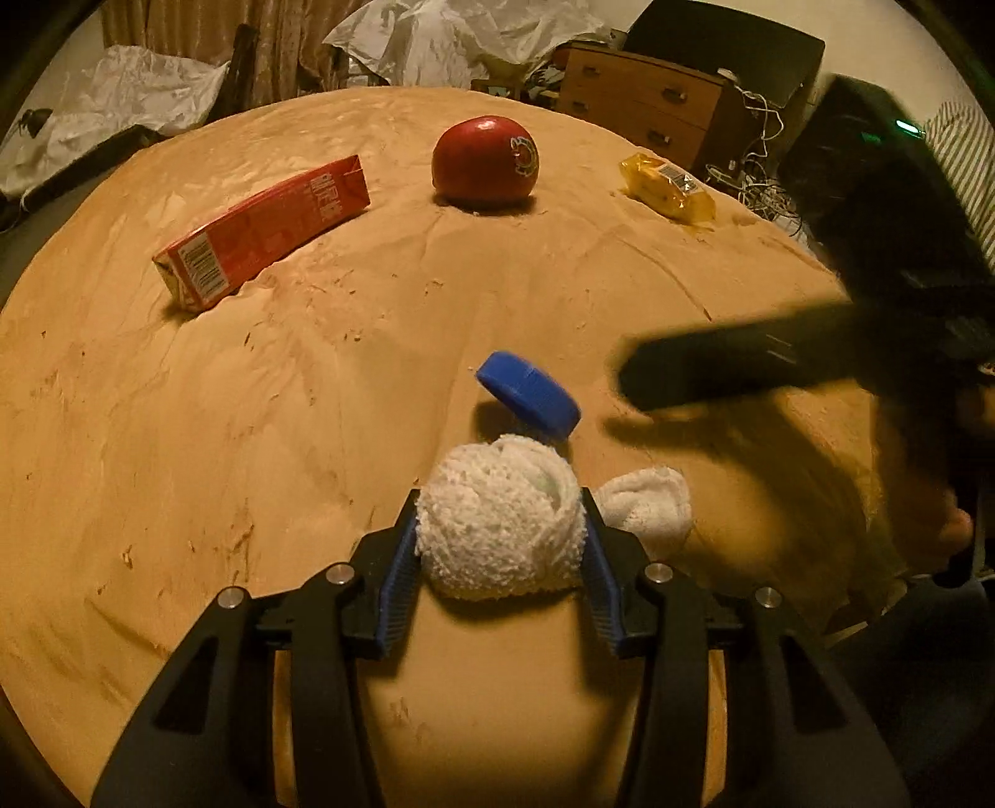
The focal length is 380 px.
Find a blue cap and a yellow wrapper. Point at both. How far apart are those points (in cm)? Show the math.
Blue cap: pixel (529, 398), depth: about 11.3 cm
Yellow wrapper: pixel (669, 186), depth: about 28.6 cm
Offset in the image plane: about 25.4 cm
Depth offset = 28.6 - 11.3 = 17.3 cm
Total distance = sqrt(offset in the image plane^2 + depth offset^2) = sqrt(25.4^2 + 17.3^2) = 30.7 cm
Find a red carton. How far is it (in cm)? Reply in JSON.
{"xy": [261, 233], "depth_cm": 15.1}
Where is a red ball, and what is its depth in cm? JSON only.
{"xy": [485, 158], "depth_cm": 20.3}
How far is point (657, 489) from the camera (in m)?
0.113
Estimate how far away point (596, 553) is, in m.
0.086
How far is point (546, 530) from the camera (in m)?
0.090
